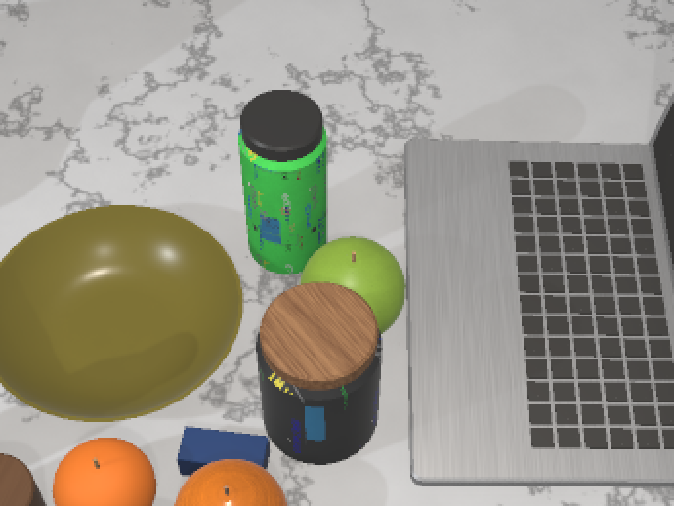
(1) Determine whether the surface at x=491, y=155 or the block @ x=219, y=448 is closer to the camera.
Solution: block @ x=219, y=448
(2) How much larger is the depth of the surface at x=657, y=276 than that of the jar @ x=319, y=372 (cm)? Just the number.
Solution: 17.3
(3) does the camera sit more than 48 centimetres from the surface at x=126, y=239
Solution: Yes.
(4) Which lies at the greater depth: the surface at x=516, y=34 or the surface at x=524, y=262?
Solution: surface at x=516, y=34
